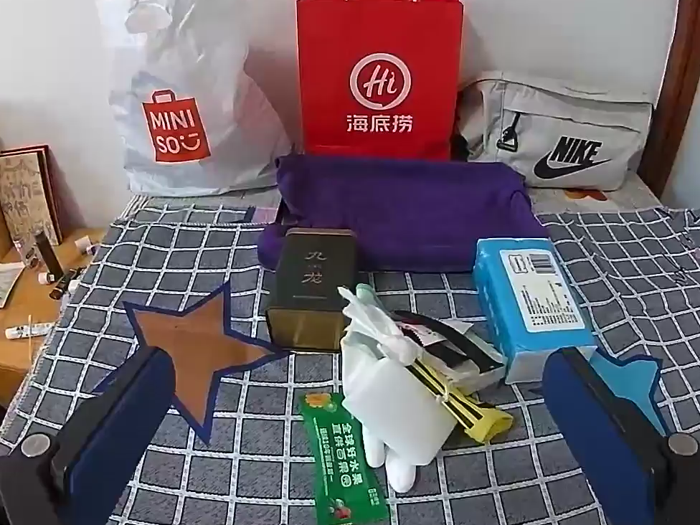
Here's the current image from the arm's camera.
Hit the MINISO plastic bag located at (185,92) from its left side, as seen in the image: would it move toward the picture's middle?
yes
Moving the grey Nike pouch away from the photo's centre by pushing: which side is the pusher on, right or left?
left
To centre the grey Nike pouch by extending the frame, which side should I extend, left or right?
right
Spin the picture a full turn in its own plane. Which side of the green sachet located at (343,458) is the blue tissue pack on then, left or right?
right
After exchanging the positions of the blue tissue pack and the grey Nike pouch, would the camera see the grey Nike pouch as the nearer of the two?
yes
